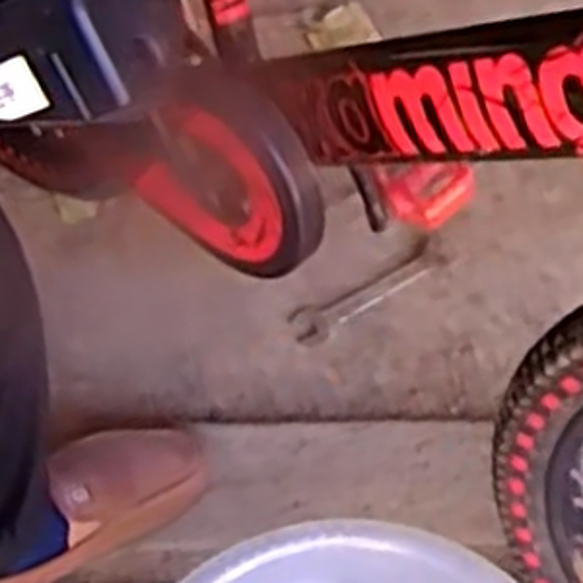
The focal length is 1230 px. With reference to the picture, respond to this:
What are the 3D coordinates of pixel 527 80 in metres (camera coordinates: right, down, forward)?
(0.121, -0.107, 0.631)

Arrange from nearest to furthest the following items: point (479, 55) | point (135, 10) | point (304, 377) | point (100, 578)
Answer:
point (135, 10) → point (479, 55) → point (100, 578) → point (304, 377)

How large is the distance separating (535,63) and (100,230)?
650 millimetres

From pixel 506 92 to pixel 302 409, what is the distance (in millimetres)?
490

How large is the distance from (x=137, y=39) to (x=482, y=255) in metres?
0.917

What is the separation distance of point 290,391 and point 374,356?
8.5 centimetres

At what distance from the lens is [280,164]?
83.5cm

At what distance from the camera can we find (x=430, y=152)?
723 mm

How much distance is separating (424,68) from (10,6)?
0.437 metres

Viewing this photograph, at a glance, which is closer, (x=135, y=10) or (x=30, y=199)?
(x=135, y=10)

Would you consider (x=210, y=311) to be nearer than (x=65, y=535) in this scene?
No

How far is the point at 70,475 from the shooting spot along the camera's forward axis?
973 millimetres

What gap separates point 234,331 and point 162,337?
66 mm

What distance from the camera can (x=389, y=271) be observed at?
3.865 ft

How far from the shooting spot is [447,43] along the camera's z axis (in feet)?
2.230

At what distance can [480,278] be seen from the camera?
1.159 meters

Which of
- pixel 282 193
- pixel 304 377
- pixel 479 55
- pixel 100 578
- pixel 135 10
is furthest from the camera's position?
pixel 304 377

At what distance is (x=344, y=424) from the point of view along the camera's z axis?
1.052m

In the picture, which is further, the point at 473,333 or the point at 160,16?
the point at 473,333

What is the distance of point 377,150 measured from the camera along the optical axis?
764 mm

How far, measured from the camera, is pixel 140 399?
3.577 feet

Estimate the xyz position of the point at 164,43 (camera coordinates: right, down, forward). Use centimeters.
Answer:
(-2.8, -5.5, 28.2)

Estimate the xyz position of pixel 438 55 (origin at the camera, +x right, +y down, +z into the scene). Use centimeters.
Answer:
(8.1, -12.9, 68.1)
